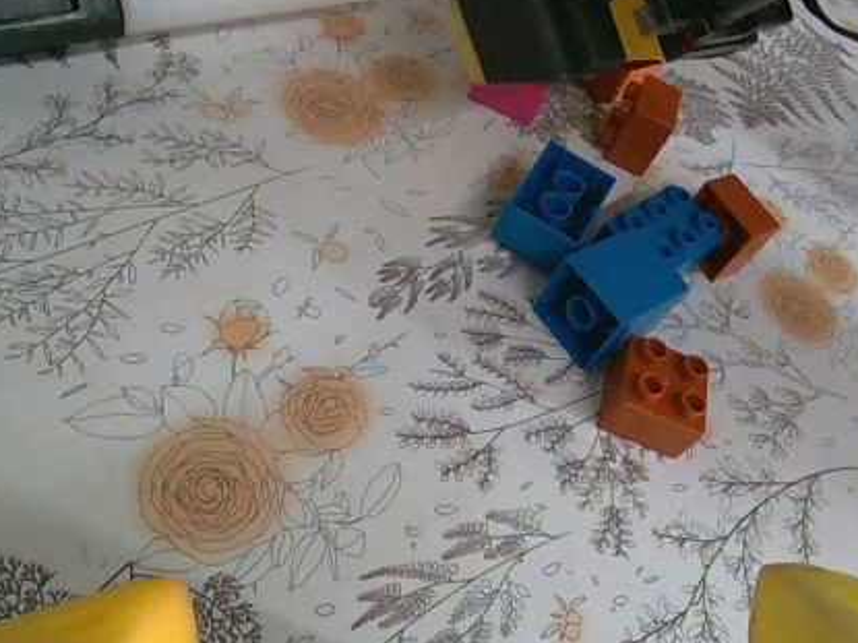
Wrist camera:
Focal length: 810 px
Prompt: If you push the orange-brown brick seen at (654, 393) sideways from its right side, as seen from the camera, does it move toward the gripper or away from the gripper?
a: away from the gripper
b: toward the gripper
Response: b

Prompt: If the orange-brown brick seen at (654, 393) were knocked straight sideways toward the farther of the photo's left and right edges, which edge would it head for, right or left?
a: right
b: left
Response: b

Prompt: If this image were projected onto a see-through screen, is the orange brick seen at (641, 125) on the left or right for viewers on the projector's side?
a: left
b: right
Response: b

